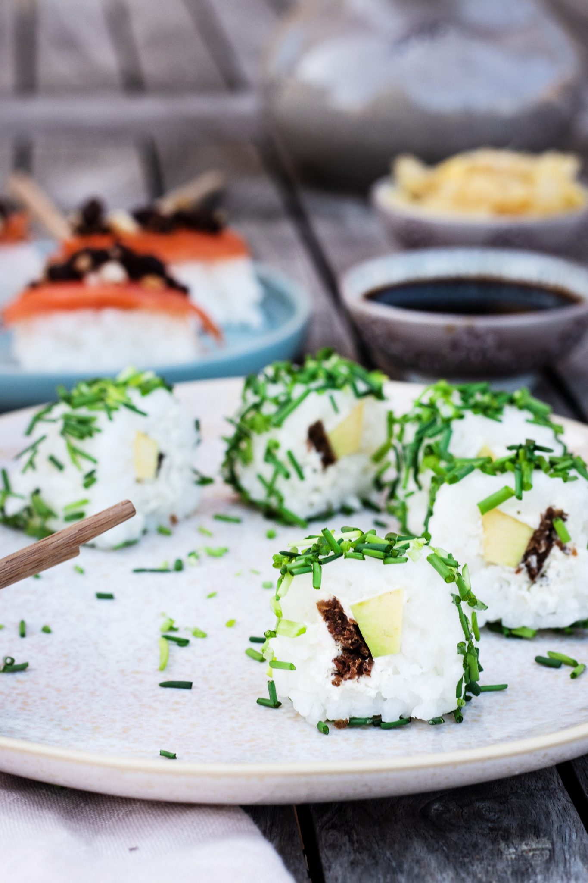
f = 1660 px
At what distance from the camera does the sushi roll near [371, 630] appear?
318 millimetres
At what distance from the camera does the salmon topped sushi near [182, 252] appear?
522 millimetres
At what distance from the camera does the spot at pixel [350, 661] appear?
319 millimetres
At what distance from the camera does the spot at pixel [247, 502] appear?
397 millimetres
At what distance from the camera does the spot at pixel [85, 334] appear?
479 millimetres
